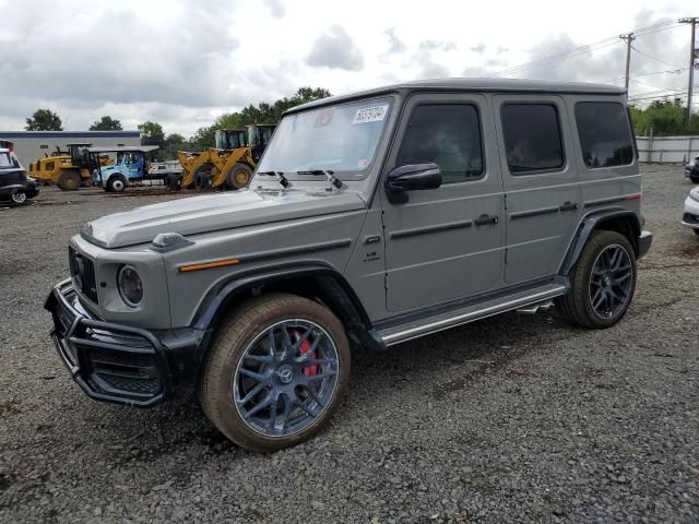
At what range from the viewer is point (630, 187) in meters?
4.68

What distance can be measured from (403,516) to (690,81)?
50.4 m

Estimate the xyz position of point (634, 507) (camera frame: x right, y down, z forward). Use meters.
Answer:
(1.27, 1.09, 2.39)

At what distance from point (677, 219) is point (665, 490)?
9420 mm

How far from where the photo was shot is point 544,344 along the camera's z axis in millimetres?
4363

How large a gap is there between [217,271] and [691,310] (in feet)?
14.7

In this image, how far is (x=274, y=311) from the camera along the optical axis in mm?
2811

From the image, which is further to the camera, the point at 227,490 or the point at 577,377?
the point at 577,377

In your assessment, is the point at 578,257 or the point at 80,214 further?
the point at 80,214

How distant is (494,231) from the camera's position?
3760 mm

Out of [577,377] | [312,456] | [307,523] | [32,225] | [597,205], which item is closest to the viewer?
[307,523]

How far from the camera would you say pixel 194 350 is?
261 cm

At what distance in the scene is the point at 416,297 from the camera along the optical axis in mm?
3445

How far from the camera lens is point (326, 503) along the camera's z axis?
2510 millimetres

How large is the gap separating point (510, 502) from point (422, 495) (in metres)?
0.40

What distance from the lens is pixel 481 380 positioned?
3744 millimetres

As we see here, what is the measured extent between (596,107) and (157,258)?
377 cm

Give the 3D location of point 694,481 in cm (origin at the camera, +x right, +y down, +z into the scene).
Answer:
(162, 104, 253)

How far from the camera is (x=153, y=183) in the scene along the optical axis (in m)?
28.8

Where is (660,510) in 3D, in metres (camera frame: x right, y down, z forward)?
(1.37, 1.09, 2.36)

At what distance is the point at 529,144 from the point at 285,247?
2165 mm

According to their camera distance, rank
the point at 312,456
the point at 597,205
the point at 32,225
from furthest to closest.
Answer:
the point at 32,225
the point at 597,205
the point at 312,456
